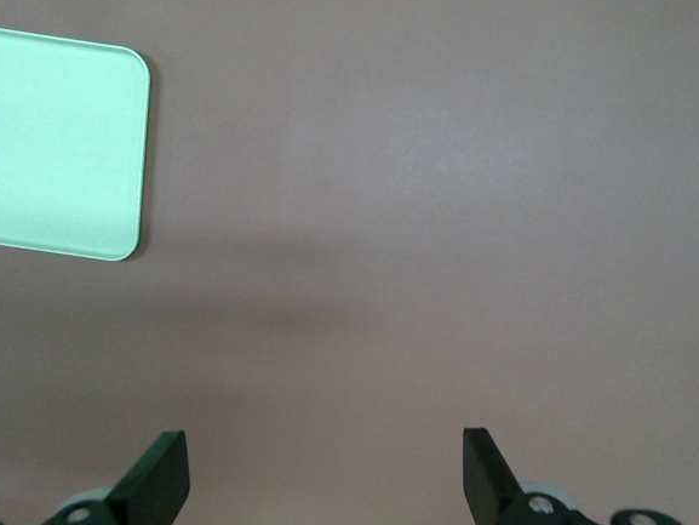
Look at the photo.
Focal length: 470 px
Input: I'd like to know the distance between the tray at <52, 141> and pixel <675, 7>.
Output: about 779 mm
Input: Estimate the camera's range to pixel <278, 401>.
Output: about 640 mm
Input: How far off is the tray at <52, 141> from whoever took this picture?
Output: about 596 mm
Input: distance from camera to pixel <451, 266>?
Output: about 604 mm
